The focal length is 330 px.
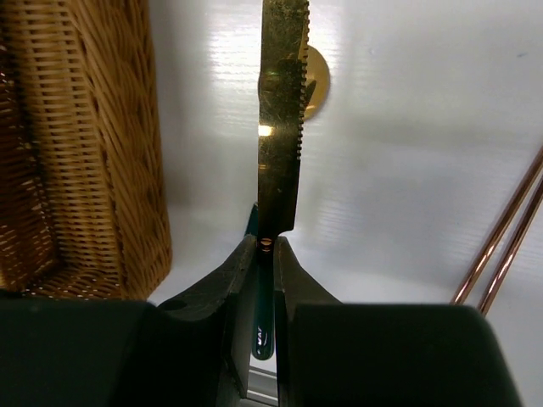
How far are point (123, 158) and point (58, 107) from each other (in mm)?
109

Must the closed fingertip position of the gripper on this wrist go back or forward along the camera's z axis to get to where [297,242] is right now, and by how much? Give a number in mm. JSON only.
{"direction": "forward", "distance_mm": 90}

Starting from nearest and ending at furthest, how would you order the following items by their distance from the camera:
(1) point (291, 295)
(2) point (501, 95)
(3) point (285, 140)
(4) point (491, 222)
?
1. (1) point (291, 295)
2. (3) point (285, 140)
3. (2) point (501, 95)
4. (4) point (491, 222)

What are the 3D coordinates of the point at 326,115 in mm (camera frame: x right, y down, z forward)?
(29, -52, 203)

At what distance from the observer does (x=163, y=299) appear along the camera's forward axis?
0.30 metres

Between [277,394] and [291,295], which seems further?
[277,394]

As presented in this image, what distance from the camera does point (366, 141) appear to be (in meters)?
0.20

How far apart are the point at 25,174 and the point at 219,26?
0.19 metres

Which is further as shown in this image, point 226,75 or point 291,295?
point 226,75

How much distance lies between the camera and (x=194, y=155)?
0.775 feet

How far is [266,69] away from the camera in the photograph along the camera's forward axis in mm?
105

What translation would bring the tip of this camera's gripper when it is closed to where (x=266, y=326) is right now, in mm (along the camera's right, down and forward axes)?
(1, 35, -7)

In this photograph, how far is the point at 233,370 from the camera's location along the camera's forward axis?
0.246 ft

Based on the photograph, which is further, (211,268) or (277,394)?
(277,394)

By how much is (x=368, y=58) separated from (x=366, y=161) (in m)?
0.06

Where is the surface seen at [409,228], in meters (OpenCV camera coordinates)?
(0.084, 0.018, 0.214)

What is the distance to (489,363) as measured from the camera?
1.20 inches

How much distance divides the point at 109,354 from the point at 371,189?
0.644 feet

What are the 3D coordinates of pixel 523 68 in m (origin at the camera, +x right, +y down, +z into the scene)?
(0.125, -0.068, 0.168)

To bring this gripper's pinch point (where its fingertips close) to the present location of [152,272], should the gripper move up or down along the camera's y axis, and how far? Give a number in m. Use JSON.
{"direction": "down", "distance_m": 0.033}

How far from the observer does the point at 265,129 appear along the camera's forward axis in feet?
0.37

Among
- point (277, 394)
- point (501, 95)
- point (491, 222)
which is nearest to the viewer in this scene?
point (501, 95)

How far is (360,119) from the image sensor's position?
19.8 centimetres

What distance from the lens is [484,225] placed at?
0.658 feet

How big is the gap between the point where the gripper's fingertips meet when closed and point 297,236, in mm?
91

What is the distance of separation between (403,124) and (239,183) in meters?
0.11

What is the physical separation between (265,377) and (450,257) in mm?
196
